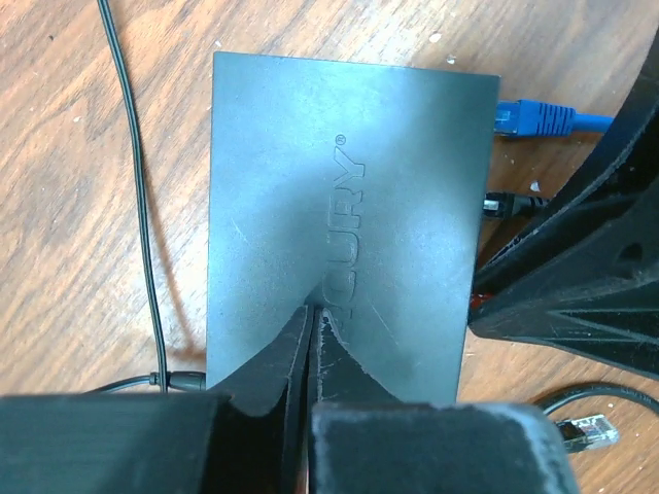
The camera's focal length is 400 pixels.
In this picture, how far from the camera is point x=71, y=265?
Approximately 172 mm
Can you tell me which is farther away, point x=304, y=368 or point x=46, y=99?
Point x=46, y=99
What's the z-distance of point x=66, y=95 from the camera?
Approximately 160 mm
What's the range from the camera to point x=590, y=21?
Approximately 157 mm
Kindly provide the distance between point x=46, y=99 and point x=590, y=21.
Approximately 220 mm
